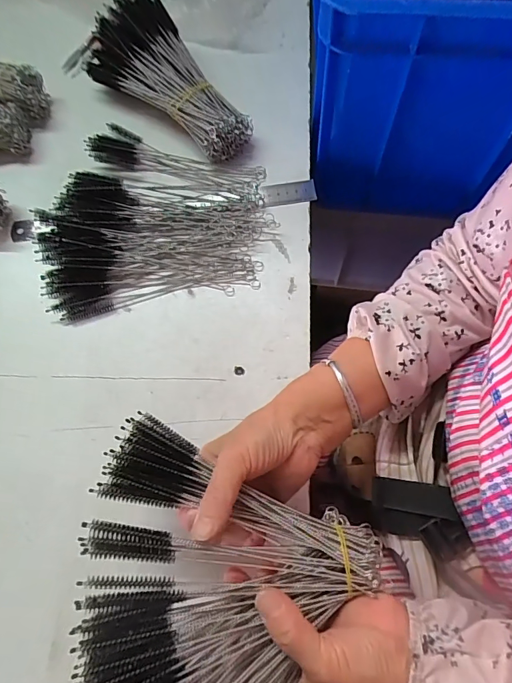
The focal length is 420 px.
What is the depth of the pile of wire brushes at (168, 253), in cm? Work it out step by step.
Edges: (39, 259), (269, 213)
Actual span ≈ 23.9 cm
Apparent span = √((269 − 39)² + (259 − 213)²) = 235 px
Distance = focal length × actual span / apparent span = 420 × 23.9 / 235 = 42.7 cm
